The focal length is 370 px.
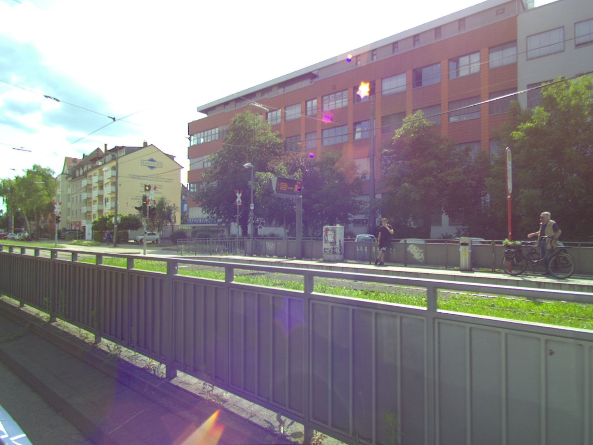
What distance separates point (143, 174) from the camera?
226 ft

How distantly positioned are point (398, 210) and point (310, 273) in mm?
13066

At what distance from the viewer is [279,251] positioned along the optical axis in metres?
17.4

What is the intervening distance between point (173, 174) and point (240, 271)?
6369cm

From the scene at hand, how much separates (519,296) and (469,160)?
1746cm

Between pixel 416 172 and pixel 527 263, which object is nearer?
pixel 527 263

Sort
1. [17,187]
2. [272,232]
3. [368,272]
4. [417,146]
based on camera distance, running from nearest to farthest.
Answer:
[368,272], [417,146], [272,232], [17,187]

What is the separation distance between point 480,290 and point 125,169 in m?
68.4

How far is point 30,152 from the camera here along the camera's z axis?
104 ft

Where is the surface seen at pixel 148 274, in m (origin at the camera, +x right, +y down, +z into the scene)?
(-5.36, 1.83, 13.18)

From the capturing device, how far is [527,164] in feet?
69.4

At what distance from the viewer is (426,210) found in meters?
23.7

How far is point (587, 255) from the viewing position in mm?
10483

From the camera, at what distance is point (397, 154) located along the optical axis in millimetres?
26409

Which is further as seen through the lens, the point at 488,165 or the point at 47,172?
the point at 47,172

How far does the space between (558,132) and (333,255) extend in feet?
47.2

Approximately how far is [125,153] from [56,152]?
35953 mm

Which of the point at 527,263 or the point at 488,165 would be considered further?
the point at 488,165

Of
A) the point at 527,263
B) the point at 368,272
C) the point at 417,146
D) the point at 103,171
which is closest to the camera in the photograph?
the point at 527,263

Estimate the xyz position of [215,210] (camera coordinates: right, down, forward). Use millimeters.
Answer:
(-8292, -1194, 37460)

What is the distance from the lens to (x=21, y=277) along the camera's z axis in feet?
18.1

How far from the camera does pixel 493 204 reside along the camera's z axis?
21.6 metres

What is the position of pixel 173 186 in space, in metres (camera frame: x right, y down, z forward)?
(-24.75, -7.02, 73.31)
